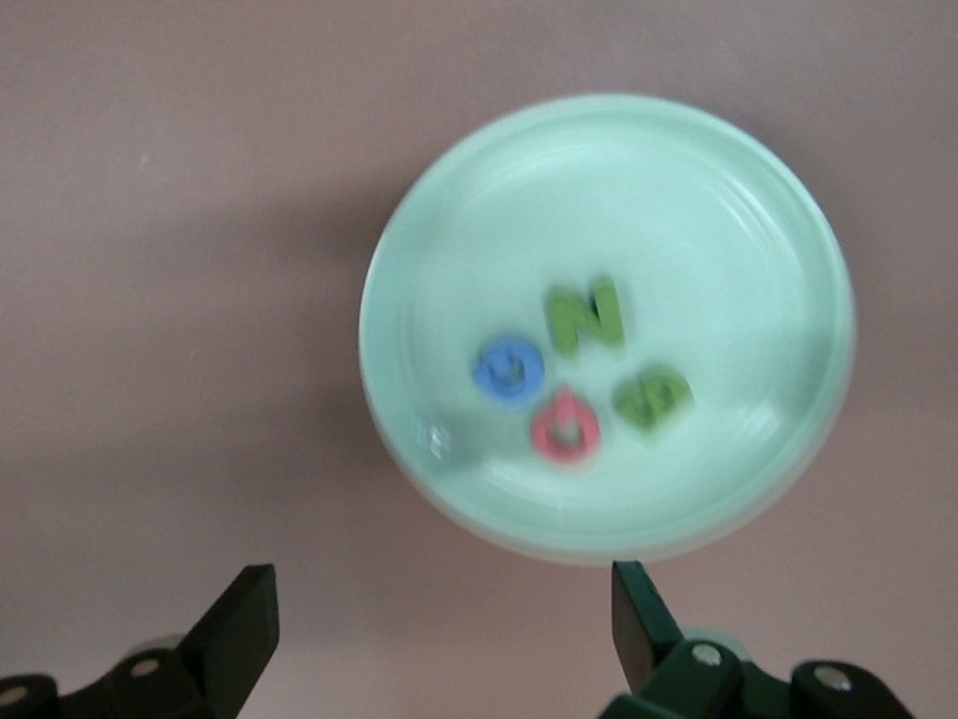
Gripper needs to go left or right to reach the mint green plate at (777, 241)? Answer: right
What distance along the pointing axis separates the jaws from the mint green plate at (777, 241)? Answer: 7.9 cm
